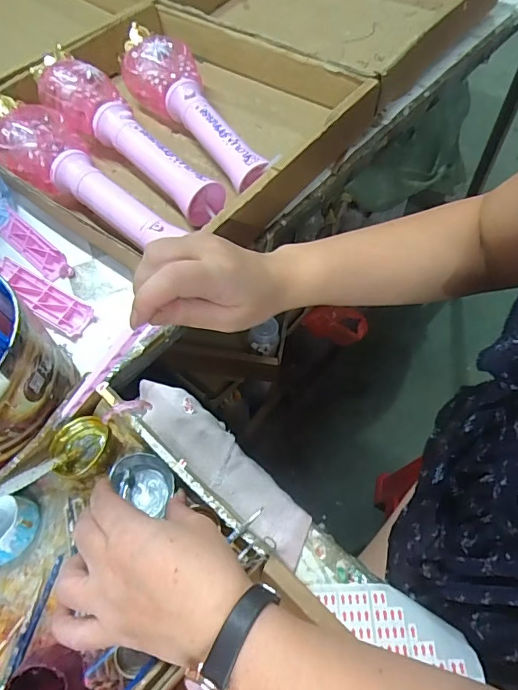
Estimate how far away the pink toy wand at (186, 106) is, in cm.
55.0
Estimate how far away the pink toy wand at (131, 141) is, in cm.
52.9
